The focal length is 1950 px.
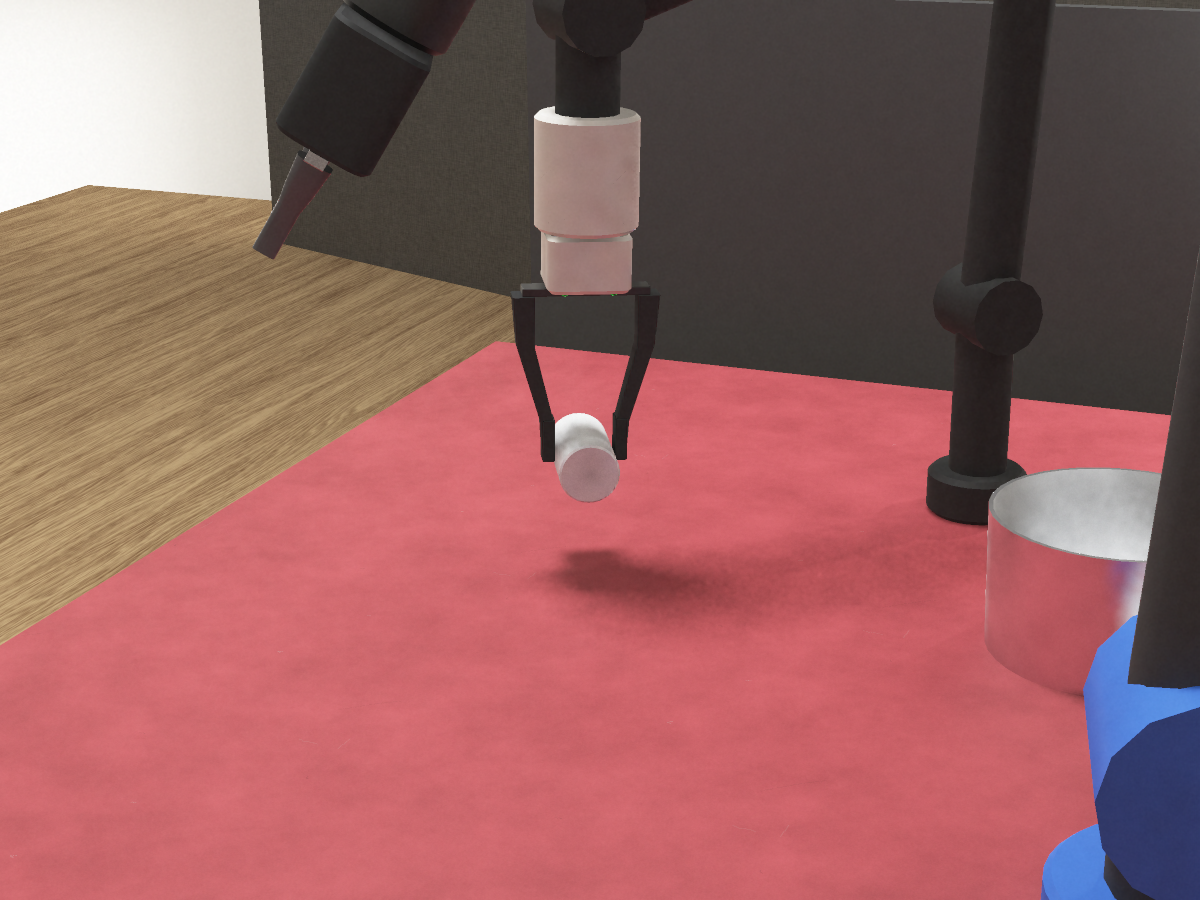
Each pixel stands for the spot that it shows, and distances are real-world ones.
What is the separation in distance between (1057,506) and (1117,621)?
0.524ft

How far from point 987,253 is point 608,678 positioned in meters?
0.448

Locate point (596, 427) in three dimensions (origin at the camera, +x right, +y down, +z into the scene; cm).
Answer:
(-0.3, -1.6, 140.3)

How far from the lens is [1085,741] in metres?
1.166

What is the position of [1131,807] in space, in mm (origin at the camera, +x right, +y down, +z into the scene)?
(240, 162, 882)

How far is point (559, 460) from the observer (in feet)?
4.493

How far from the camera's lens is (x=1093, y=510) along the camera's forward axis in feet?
4.418

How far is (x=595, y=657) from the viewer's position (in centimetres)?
128.1

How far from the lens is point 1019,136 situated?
4.635 feet

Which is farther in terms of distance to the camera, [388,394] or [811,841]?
[388,394]

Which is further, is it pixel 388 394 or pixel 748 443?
pixel 388 394

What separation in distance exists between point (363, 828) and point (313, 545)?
1.389 feet

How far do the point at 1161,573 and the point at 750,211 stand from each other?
1121 millimetres

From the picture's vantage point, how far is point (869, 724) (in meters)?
1.189

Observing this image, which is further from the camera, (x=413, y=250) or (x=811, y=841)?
(x=413, y=250)

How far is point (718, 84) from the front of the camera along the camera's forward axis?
193.1cm

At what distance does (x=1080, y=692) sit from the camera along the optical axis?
122.2cm

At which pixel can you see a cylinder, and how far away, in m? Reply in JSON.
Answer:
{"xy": [585, 458], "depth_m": 1.359}
